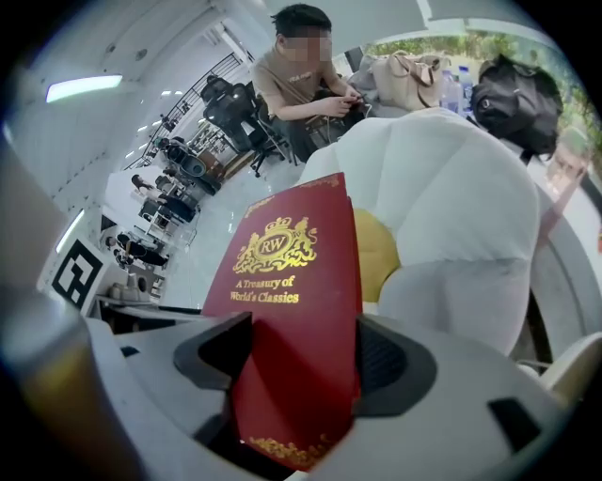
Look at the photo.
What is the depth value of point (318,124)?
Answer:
It's 82.4 centimeters away.
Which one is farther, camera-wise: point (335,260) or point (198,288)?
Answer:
Point (198,288) is farther.
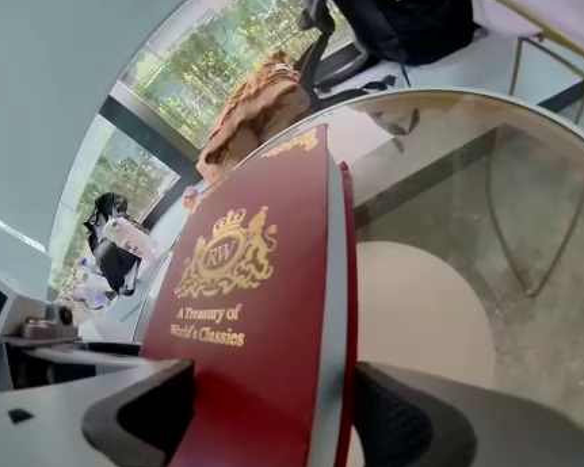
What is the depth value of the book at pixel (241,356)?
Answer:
It's 9.3 centimeters away.
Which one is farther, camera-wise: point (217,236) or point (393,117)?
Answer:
Point (393,117) is farther.
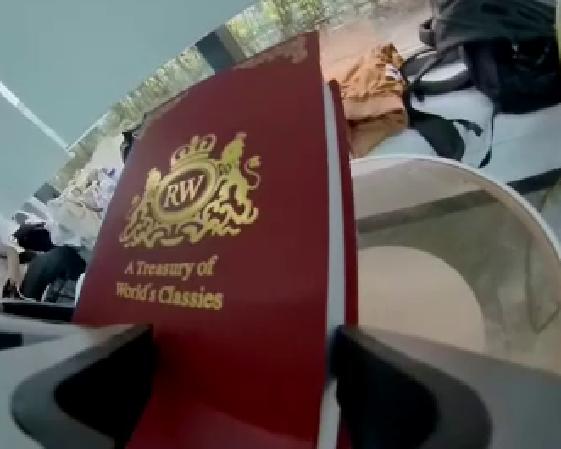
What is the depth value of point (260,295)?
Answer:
It's 10.2 centimeters away.
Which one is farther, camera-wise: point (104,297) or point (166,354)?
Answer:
Point (104,297) is farther.
